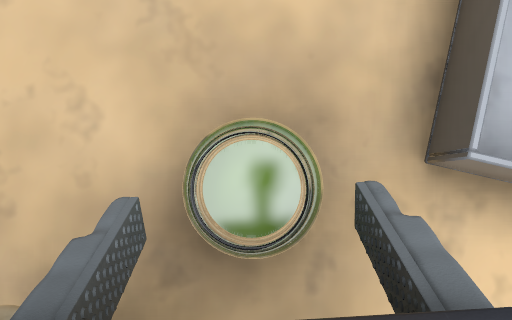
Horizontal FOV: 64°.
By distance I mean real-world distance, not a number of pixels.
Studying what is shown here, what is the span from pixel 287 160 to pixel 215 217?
0.127ft

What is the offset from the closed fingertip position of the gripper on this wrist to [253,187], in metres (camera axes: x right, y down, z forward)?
(0.002, -0.009, 0.010)

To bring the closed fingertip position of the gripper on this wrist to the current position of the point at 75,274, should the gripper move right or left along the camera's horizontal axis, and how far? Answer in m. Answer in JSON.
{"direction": "left", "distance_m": 0.047}

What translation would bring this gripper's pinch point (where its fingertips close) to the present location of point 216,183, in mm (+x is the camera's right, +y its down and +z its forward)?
(-14, -10, 10)

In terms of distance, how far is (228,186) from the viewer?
0.566ft

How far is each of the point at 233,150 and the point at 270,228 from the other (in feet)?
0.120

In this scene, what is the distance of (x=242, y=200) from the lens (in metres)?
0.172

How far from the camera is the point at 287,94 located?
0.760ft

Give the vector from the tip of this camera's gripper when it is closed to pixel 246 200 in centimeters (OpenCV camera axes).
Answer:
(-0.1, -0.3, 0.9)

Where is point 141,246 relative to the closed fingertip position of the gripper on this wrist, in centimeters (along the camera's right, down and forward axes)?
(-4.1, 1.3, -0.6)

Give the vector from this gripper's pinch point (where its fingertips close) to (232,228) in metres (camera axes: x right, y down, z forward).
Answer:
(-0.007, 0.008, 0.009)

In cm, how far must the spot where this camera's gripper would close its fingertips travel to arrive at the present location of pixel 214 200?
1.8

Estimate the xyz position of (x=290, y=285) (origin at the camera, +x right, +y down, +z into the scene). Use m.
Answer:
(0.019, 0.070, 0.227)

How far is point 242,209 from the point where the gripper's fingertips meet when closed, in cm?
1.0

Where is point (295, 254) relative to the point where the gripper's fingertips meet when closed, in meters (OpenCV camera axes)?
(0.025, 0.032, 0.065)

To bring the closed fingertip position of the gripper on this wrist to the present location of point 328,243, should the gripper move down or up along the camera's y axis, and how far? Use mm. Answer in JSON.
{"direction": "down", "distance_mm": 26}

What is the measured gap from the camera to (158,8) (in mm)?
235

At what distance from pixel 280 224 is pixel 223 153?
3.8cm

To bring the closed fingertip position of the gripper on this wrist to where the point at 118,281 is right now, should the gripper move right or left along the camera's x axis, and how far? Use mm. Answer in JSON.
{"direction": "left", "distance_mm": 41}

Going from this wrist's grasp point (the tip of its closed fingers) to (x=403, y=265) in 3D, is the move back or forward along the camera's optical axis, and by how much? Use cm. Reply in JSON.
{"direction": "back", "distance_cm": 5.5}
